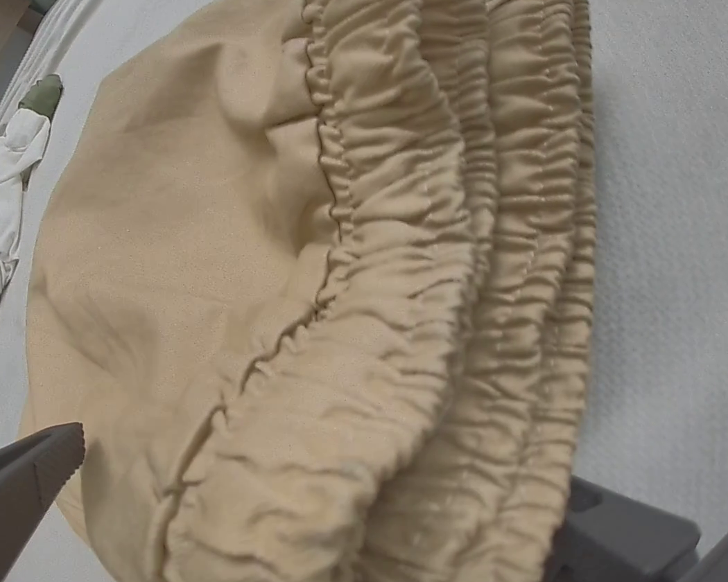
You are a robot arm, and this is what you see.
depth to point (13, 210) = 25.5 cm.
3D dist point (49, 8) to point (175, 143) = 143.9 cm.
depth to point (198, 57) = 11.1 cm.
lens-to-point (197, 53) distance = 11.0 cm.
